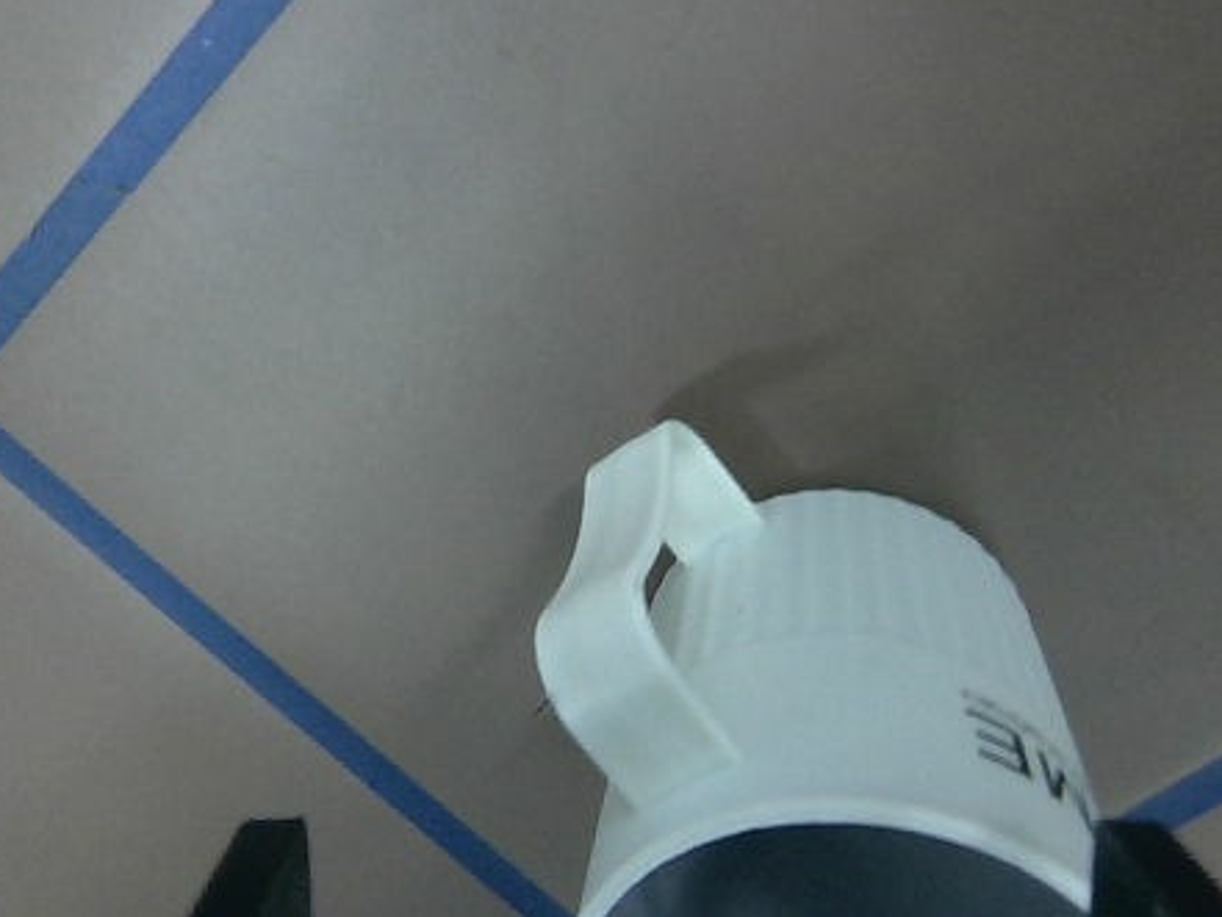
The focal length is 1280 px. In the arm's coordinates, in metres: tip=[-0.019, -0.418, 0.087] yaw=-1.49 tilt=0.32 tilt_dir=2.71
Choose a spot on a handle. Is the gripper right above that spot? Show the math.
Handle: at (638, 624)
Spot straight below the gripper: (697, 789)
Error right in the image ≈ -0.008 m
Error up in the image ≈ 0.021 m
Image right, in the arm's axes = (cos(yaw), sin(yaw)) = (cos(-1.49), sin(-1.49)) = (0.081, -0.997)
Image up, in the arm's axes = (-sin(yaw), cos(yaw)) = (0.997, 0.081)
Move = error right × image right + error up × image up = -0.008 × (0.081, -0.997) + 0.021 × (0.997, 0.081) = (0.020, 0.010) m
Goal = tip + move = (-0.019, -0.418) + (0.020, 0.010) = (0.001, -0.408) m
Length of the move = √(0.020² + 0.010²) = 0.022 m
Lined up (within 0.02 m)? 0.022 ≥ 0.02, so no
